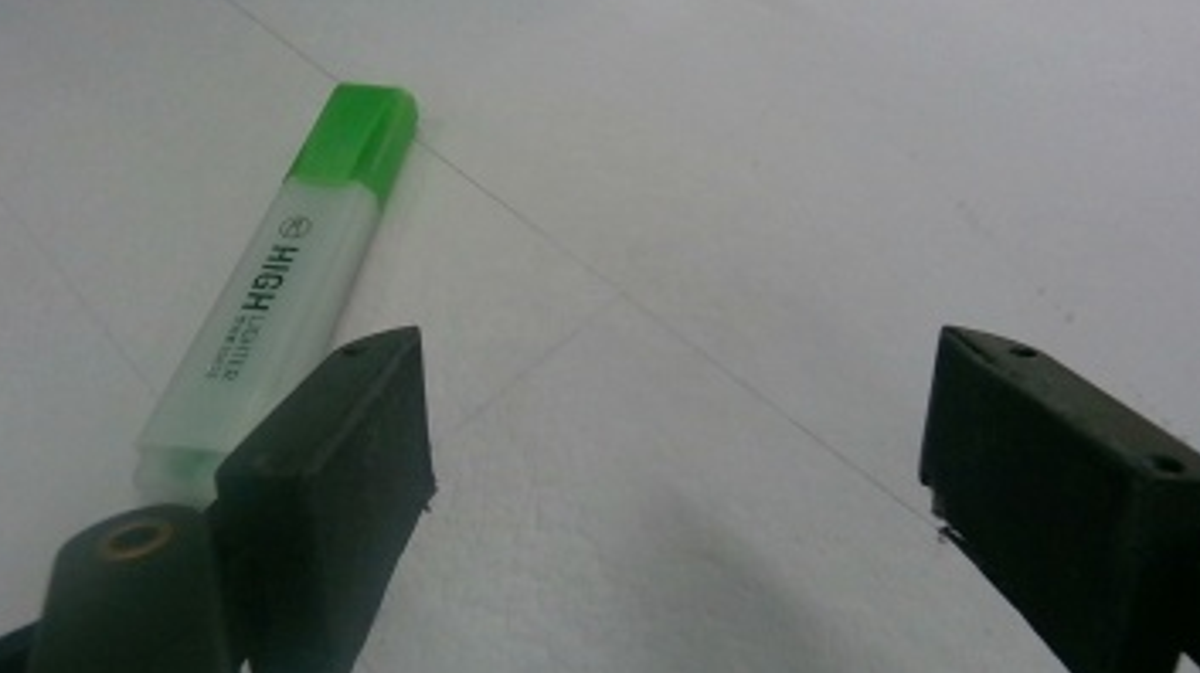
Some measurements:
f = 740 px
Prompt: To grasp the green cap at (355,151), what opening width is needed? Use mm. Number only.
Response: 23

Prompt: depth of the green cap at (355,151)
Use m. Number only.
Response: 0.187

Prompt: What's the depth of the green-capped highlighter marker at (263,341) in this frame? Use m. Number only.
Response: 0.151

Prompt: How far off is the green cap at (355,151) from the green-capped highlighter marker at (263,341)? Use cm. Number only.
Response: 6.0

